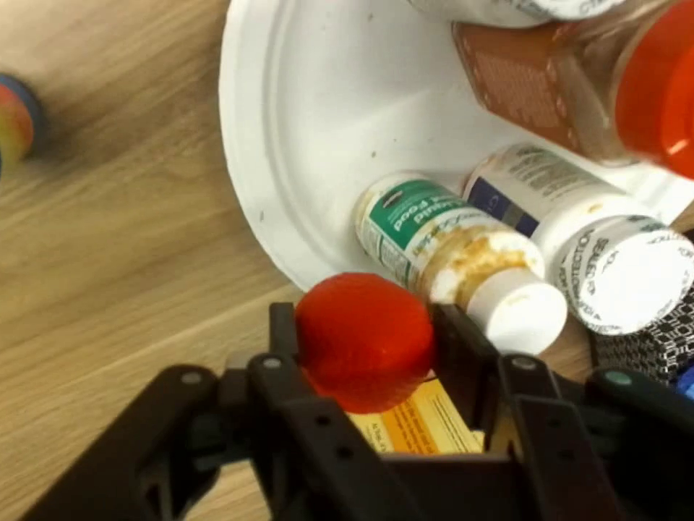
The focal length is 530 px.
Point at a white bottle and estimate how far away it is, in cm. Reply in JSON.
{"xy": [619, 259], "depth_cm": 16.6}
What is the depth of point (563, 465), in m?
0.085
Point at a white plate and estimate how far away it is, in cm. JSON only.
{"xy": [349, 107], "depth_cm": 21.5}
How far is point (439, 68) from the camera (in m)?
0.213
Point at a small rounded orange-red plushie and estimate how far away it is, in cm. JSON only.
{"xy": [365, 333], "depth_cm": 14.7}
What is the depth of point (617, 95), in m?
0.131
